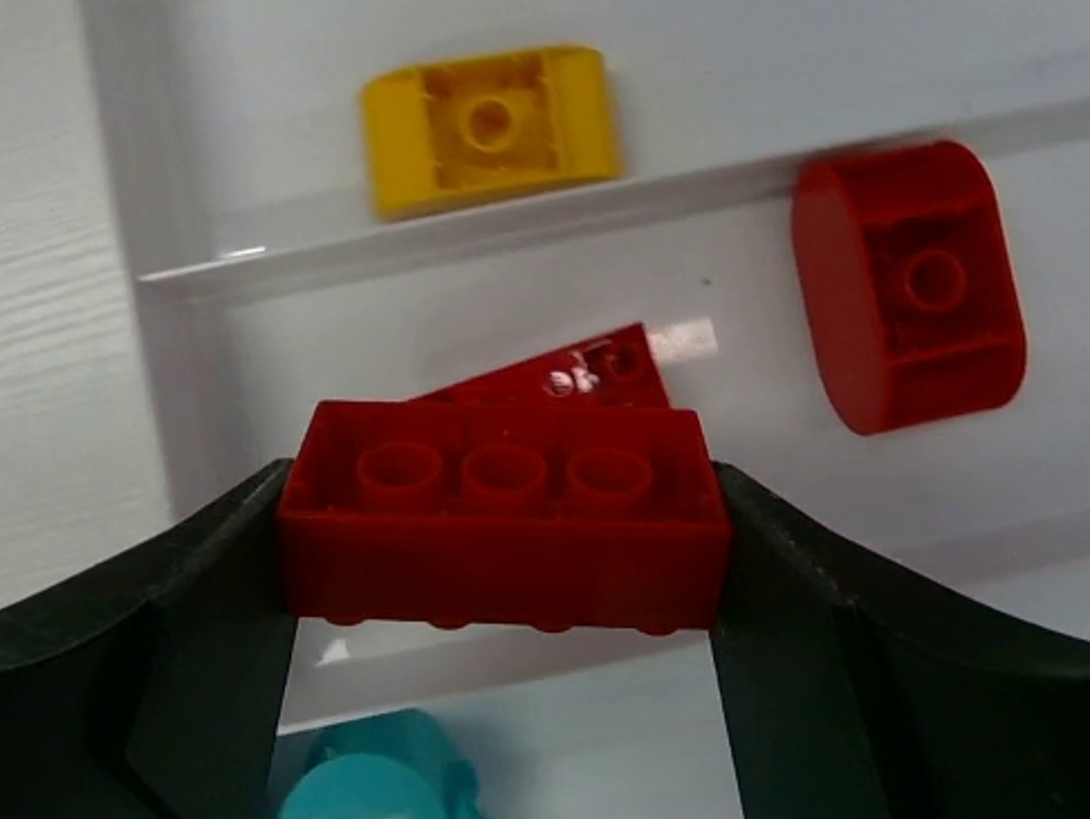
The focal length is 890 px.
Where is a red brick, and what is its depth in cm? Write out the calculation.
Location: (503, 505)
Endpoints: (279, 509), (727, 523)
Apparent size = √((727 - 279)² + (523 - 509)²) = 448 px
True size ≈ 6.2 cm
Distance = focal length × true size / apparent size = 890 × 6.2 / 448 = 12.3 cm
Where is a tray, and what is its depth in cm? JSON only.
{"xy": [797, 3], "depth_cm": 22.7}
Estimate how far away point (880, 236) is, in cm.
18.8
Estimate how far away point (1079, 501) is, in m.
0.22
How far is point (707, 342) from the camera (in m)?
0.22
